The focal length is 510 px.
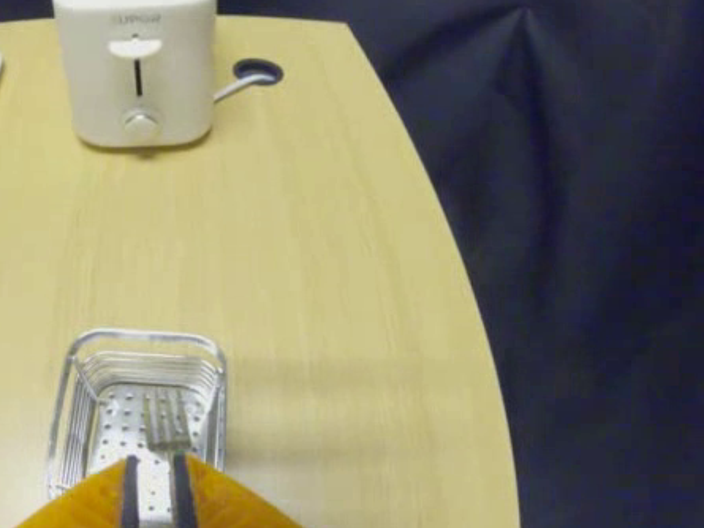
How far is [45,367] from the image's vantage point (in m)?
0.27

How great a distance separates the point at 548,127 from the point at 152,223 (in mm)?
622

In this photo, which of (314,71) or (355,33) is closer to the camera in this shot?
(314,71)

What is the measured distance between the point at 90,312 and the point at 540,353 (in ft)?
2.35

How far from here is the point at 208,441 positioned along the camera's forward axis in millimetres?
274

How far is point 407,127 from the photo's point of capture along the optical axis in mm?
833

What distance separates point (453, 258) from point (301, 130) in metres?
0.20

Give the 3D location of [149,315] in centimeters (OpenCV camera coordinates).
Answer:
(-13.4, 4.1, 32.1)

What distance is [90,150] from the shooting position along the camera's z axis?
1.283 feet

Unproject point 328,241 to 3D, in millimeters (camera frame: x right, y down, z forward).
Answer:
(-19, -21, 404)

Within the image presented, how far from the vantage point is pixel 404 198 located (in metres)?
0.46

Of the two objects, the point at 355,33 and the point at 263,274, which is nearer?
the point at 263,274

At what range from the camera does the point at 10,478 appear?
22.3 cm

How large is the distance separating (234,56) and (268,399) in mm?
429

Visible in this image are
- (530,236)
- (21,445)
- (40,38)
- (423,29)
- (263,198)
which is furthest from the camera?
(530,236)

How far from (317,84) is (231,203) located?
220mm

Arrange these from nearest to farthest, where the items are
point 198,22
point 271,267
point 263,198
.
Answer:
1. point 198,22
2. point 271,267
3. point 263,198

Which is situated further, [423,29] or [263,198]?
[423,29]

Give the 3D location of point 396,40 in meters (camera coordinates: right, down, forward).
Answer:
(0.094, -0.380, 0.712)

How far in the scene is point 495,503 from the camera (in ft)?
1.00

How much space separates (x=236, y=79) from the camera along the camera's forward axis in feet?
1.61

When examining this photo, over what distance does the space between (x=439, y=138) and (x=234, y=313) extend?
2.063ft

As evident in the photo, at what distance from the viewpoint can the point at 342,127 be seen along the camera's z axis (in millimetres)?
495
